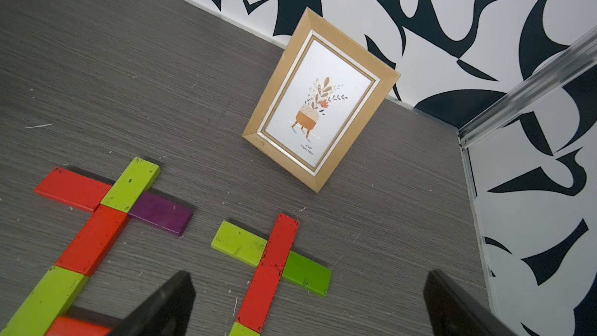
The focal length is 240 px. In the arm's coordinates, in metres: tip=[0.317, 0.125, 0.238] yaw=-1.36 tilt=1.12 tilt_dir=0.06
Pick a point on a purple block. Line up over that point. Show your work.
Purple block: at (152, 210)
Spot straight below the gripper: (257, 314)
Gap right in the image ≈ -0.131 m
Gap up in the image ≈ 0.089 m
Image right, in the arm's axes = (cos(yaw), sin(yaw)) = (cos(-1.36), sin(-1.36)) = (0.209, -0.978)
Image up, in the arm's axes = (-sin(yaw), cos(yaw)) = (0.978, 0.209)
Move = gap right × image right + gap up × image up = -0.131 × (0.209, -0.978) + 0.089 × (0.978, 0.209) = (0.060, 0.147) m
New position = tip + move = (0.317, 0.125) + (0.060, 0.147) = (0.377, 0.272) m
Length of the move = √(0.060² + 0.147²) = 0.159 m
Lined up already (within 0.02 m)? 0.159 ≥ 0.02, so no
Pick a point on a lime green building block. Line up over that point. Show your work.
Lime green building block: at (303, 271)
Spot straight below the gripper: (257, 314)
Gap right in the image ≈ 0.050 m
Gap up in the image ≈ 0.042 m
Image right, in the arm's axes = (cos(yaw), sin(yaw)) = (cos(-1.36), sin(-1.36)) = (0.209, -0.978)
Image up, in the arm's axes = (-sin(yaw), cos(yaw)) = (0.978, 0.209)
Move = gap right × image right + gap up × image up = 0.050 × (0.209, -0.978) + 0.042 × (0.978, 0.209) = (0.052, -0.040) m
New position = tip + move = (0.317, 0.125) + (0.052, -0.040) = (0.369, 0.085) m
Length of the move = √(0.052² + (-0.040)²) = 0.066 m
Lined up already (within 0.02 m)? 0.066 ≥ 0.02, so no
